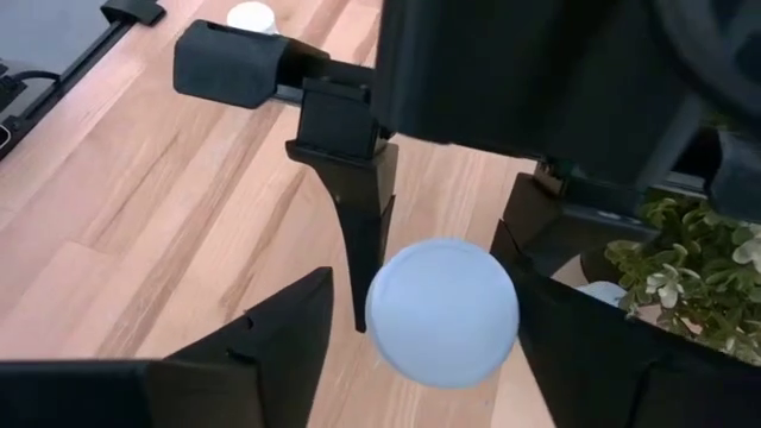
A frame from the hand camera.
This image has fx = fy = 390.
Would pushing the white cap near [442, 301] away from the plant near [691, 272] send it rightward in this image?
no
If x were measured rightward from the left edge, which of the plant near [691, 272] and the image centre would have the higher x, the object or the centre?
the object
